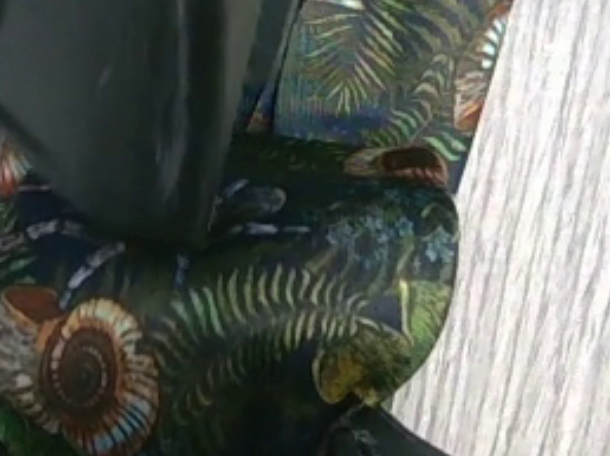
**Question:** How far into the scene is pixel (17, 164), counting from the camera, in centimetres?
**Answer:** 11.4 cm

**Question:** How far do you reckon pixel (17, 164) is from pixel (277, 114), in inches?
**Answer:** 1.3 in

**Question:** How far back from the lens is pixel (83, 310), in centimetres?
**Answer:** 10.2 cm

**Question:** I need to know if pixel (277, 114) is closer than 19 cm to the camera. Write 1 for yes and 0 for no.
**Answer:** 1

